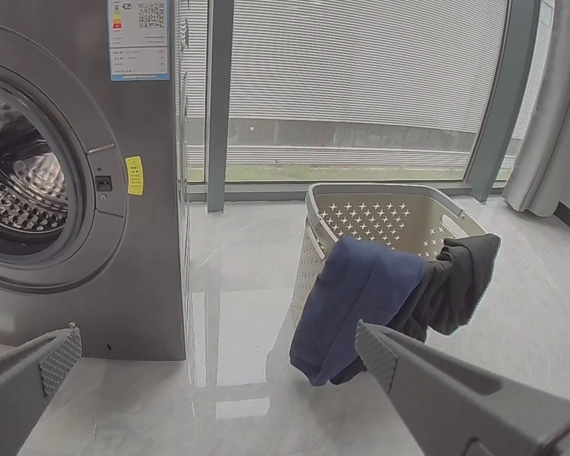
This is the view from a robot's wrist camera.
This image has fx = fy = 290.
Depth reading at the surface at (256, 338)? 72.8 cm
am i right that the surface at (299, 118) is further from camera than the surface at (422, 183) No
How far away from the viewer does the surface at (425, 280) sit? 53.3 cm
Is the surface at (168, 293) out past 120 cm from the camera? No
